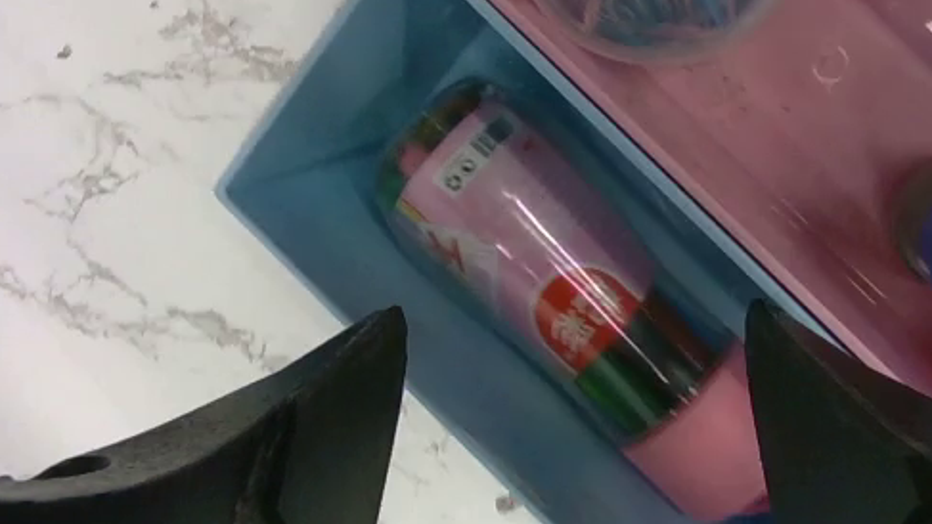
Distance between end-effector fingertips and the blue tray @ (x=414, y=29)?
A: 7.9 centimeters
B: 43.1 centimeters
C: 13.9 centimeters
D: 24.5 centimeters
A
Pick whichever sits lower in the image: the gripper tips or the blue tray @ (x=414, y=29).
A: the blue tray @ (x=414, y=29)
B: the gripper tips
B
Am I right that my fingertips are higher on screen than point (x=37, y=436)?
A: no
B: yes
B
